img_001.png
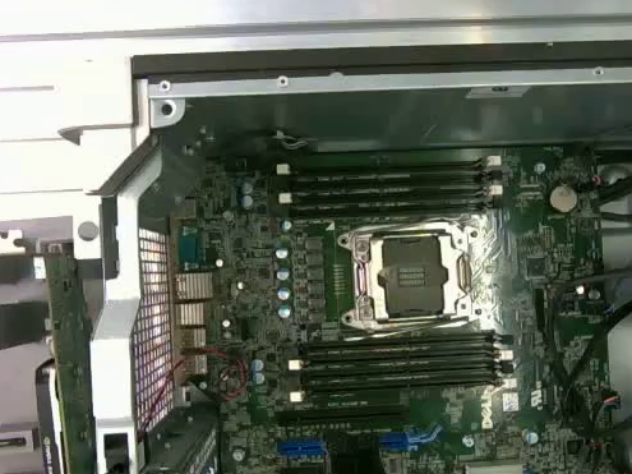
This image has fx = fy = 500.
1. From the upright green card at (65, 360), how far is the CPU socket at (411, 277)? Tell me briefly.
approx 23 cm
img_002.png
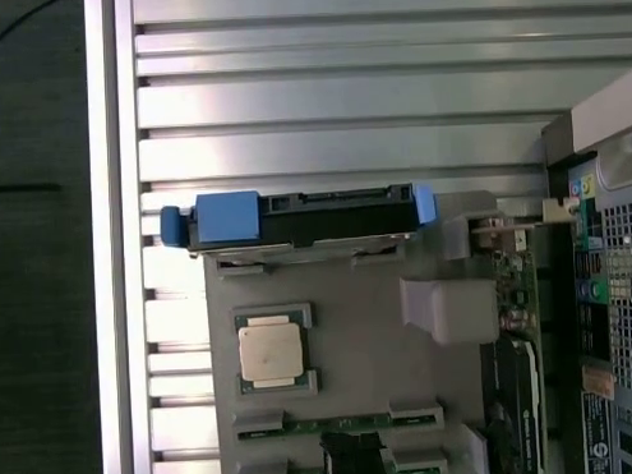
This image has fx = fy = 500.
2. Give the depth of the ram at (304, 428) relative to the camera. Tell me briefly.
Depth: 34 cm.
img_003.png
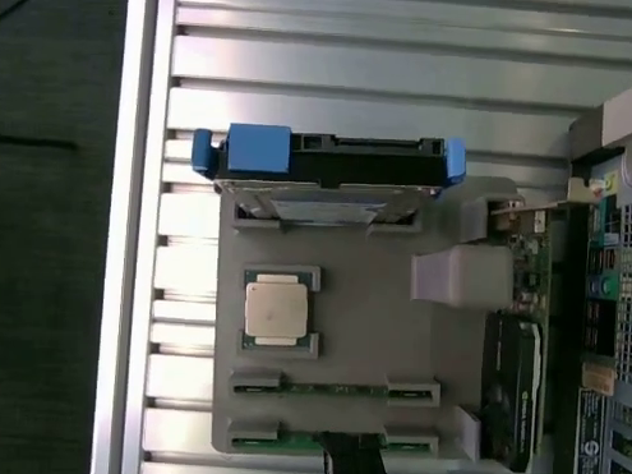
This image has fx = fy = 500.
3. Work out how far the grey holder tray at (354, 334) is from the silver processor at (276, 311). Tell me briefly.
Around 6 cm, point to point.
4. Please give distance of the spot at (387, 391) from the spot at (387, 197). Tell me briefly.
About 16 cm.
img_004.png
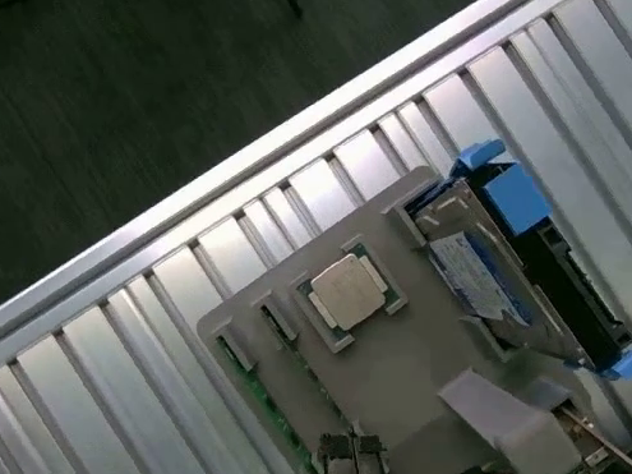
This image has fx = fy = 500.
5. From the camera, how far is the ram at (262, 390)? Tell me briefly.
Estimated at 35 cm.
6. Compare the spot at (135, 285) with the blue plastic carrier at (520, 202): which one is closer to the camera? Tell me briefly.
the blue plastic carrier at (520, 202)
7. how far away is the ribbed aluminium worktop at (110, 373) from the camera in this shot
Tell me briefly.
Approximately 37 cm.
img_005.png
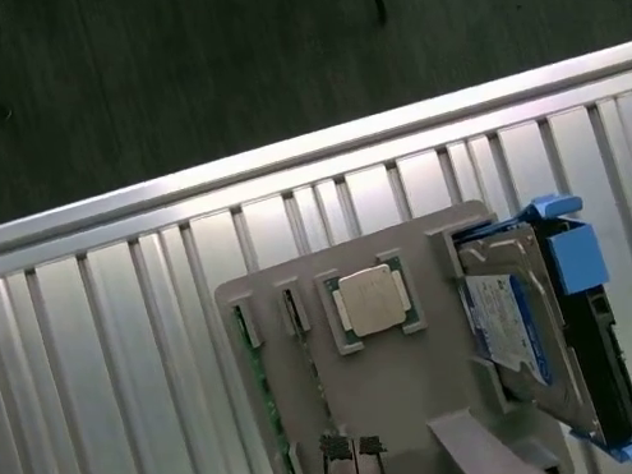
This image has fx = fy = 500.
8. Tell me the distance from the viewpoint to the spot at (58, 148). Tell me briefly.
About 124 cm.
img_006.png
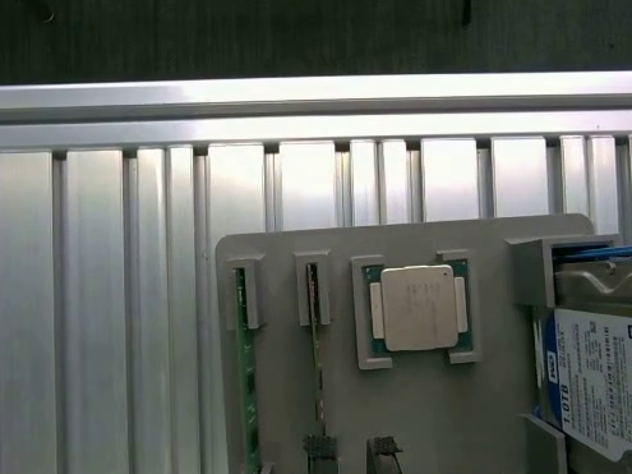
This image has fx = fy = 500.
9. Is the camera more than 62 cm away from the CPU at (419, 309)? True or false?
False
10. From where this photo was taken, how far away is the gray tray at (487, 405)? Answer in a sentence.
The depth is 26 cm.
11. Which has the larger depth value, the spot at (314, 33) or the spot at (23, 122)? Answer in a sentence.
The more distant is the spot at (314, 33).
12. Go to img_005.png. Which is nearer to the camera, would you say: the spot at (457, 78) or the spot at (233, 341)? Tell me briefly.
The spot at (233, 341), it seems.
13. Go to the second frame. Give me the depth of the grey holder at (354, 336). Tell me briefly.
36 cm from the camera.
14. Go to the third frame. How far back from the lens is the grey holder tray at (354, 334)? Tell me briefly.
Roughly 36 cm.
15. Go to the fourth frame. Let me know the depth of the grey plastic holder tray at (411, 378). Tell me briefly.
Roughly 36 cm.
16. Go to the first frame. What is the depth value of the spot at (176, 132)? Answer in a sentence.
The depth is 25 cm.
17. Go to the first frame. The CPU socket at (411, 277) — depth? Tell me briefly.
Close to 36 cm.
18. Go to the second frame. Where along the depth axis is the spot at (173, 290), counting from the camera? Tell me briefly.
Looks like 38 cm.
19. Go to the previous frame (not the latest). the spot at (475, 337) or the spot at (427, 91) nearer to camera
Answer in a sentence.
That's the spot at (475, 337).
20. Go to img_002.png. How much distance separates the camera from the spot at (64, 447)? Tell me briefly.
Roughly 119 cm from the viewpoint.
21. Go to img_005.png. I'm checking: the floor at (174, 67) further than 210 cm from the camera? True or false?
False
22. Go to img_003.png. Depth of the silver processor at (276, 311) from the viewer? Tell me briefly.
Depth: 35 cm.
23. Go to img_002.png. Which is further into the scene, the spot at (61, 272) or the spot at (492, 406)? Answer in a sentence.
The spot at (61, 272), it's more distant.
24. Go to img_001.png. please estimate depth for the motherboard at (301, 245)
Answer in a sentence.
Its depth is about 36 cm.
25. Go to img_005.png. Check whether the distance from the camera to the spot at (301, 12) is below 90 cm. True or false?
False
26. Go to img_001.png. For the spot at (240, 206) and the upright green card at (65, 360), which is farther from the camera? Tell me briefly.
Looks like the spot at (240, 206).
